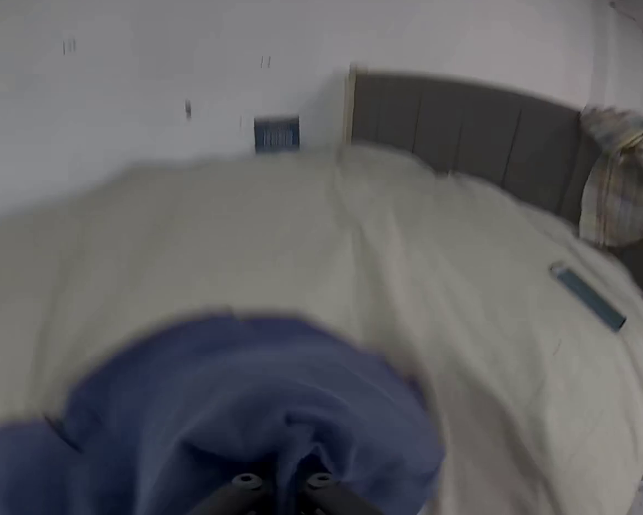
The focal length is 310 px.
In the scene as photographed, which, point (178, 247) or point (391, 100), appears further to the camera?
point (391, 100)

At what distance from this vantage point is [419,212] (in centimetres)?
48.0

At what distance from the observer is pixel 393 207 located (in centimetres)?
48.7

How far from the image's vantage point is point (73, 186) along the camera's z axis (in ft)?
2.437

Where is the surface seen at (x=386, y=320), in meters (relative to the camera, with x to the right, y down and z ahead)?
(0.059, 0.055, 0.275)

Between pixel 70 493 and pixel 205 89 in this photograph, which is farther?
pixel 205 89

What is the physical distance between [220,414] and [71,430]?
0.137 meters

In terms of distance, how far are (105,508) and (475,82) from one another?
96.7cm

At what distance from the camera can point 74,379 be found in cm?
18.2

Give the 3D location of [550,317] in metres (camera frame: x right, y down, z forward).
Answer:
(0.268, 0.054, 0.300)

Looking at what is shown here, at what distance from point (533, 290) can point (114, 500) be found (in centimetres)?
45.2

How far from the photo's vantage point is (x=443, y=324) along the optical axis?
27.7cm

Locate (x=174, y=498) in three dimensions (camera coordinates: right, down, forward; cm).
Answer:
(-4.8, 7.9, 7.4)

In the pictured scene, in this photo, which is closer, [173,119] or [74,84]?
[74,84]

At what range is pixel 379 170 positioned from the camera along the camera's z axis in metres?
0.647

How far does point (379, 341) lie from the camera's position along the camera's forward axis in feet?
0.839

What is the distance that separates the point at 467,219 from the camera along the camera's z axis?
1.575 feet

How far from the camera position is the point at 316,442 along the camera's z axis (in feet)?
0.310

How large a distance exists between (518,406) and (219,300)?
280 mm

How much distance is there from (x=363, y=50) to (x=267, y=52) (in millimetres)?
414

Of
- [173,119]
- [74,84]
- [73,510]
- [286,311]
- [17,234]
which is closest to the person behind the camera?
[73,510]

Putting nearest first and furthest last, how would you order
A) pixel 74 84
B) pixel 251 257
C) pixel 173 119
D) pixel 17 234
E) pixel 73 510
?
pixel 73 510 < pixel 251 257 < pixel 17 234 < pixel 74 84 < pixel 173 119

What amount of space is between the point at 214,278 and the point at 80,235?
27.7 cm
